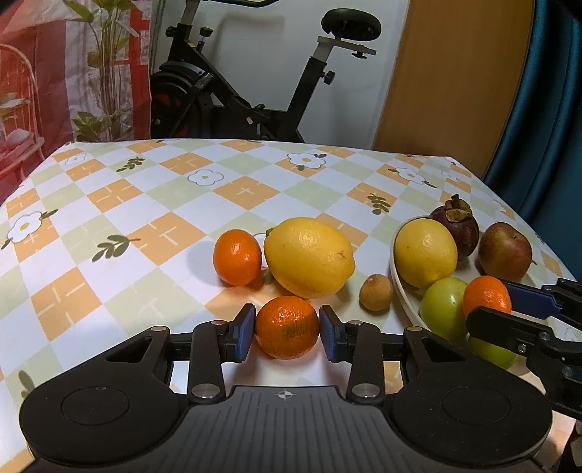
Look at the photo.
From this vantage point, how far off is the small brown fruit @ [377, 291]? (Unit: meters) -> Around 0.186 meters.
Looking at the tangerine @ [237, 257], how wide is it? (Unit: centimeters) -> 3.4 centimeters or so.
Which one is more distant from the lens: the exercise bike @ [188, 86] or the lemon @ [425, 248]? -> The exercise bike.
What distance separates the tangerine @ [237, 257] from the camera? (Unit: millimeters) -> Around 180 millimeters.
